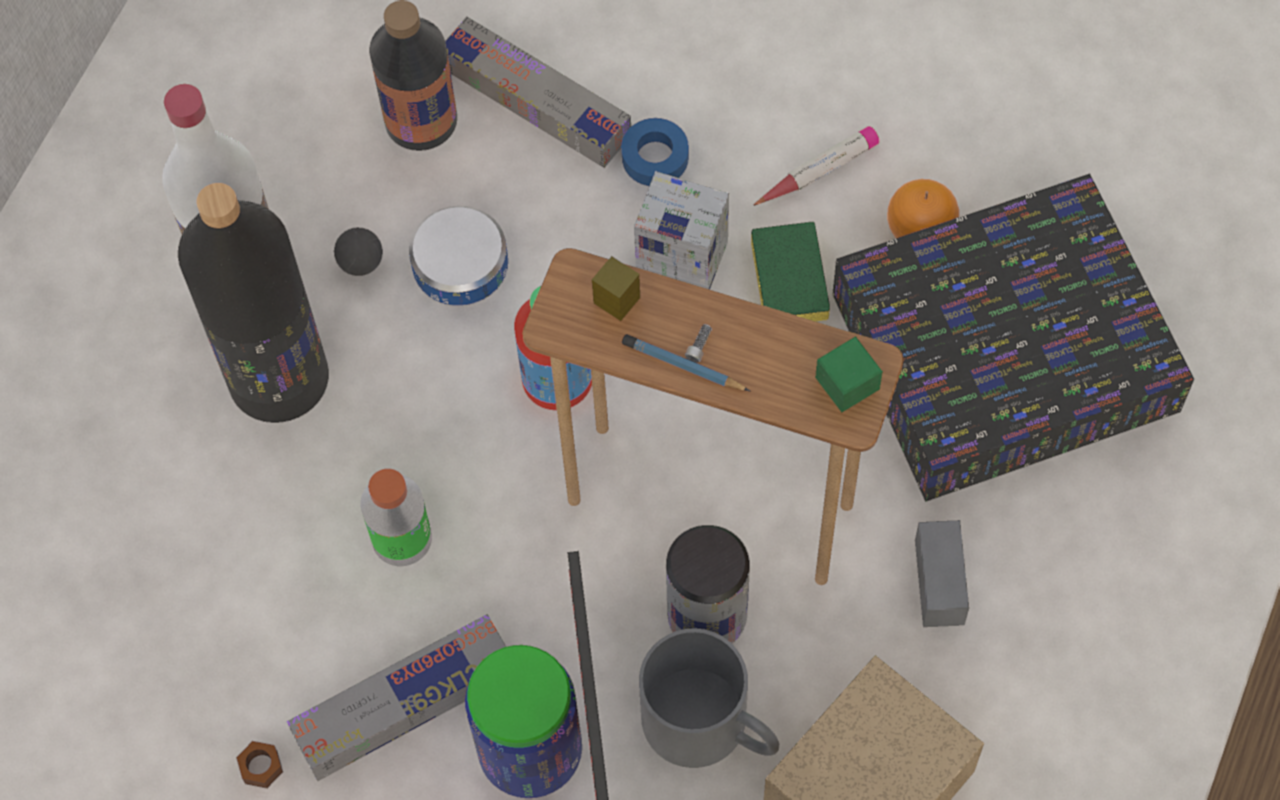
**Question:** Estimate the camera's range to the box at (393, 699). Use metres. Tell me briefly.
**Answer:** Maybe 2.03 m.

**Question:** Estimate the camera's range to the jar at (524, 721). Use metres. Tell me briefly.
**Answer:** Maybe 1.90 m.

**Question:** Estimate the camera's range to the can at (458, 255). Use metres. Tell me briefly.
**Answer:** Maybe 2.20 m.

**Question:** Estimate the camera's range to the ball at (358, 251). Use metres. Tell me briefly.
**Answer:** Maybe 2.19 m.

